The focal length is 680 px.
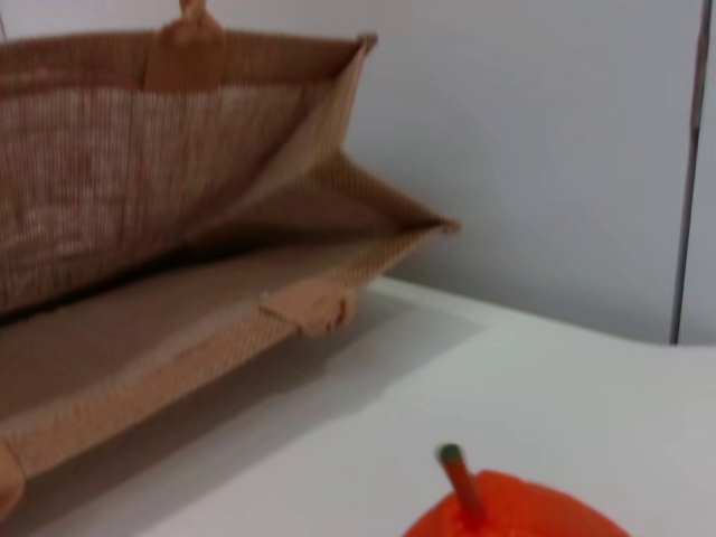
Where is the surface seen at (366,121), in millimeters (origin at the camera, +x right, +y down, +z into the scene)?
(1, -104, 475)

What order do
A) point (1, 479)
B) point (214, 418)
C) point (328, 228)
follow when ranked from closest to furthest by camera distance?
1. point (1, 479)
2. point (214, 418)
3. point (328, 228)

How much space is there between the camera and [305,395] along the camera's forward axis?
1.140 feet

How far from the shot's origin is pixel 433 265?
18.95 inches

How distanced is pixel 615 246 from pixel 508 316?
0.077 m

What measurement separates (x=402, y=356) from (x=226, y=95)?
0.562 feet

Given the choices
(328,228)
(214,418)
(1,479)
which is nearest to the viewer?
(1,479)

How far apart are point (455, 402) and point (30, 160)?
24.4cm

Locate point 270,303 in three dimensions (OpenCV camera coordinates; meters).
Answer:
(-0.046, 0.016, 0.325)

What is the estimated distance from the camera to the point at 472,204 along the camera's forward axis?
436 millimetres

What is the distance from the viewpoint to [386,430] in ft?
1.028

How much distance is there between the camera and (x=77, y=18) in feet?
2.327

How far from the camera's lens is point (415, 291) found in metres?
0.468

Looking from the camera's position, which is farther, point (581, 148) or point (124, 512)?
point (581, 148)

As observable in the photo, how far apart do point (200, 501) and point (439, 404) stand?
4.71 inches

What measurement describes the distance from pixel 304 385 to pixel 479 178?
171mm

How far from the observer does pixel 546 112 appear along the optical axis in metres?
0.380

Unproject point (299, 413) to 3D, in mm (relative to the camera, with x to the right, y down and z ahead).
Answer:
(-32, 70, 332)

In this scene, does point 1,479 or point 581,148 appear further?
point 581,148

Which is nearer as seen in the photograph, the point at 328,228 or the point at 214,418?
the point at 214,418

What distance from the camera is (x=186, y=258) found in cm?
47.1

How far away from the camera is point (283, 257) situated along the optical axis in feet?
1.350

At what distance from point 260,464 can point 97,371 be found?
0.095m
